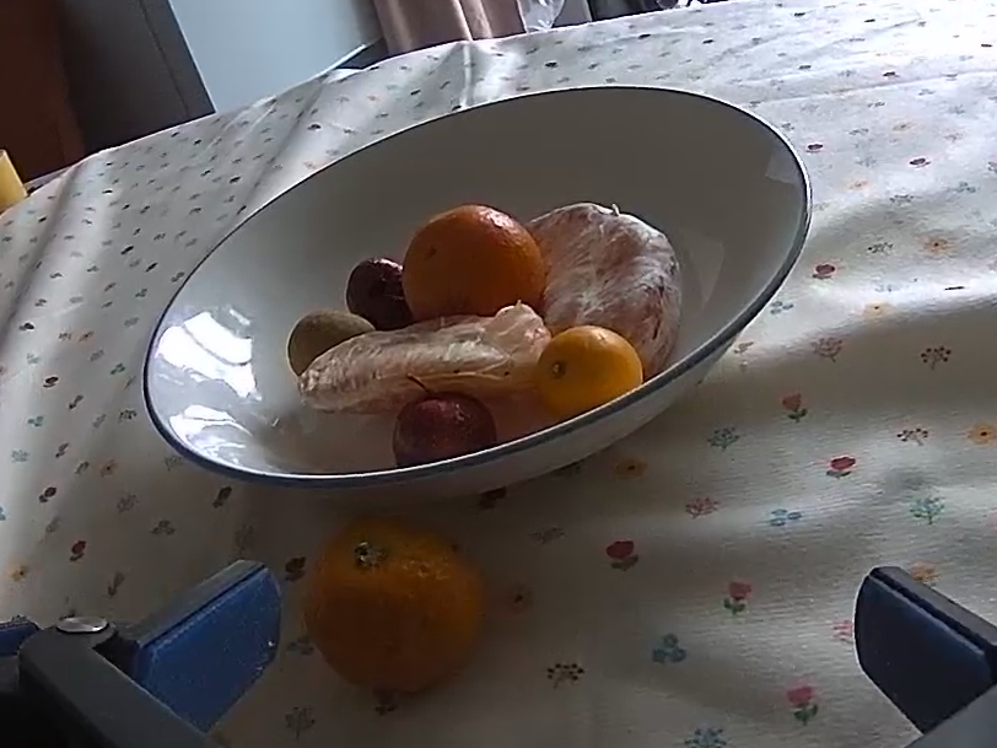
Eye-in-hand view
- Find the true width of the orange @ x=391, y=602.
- 3.7 cm
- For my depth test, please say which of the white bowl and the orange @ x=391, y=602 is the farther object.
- the white bowl
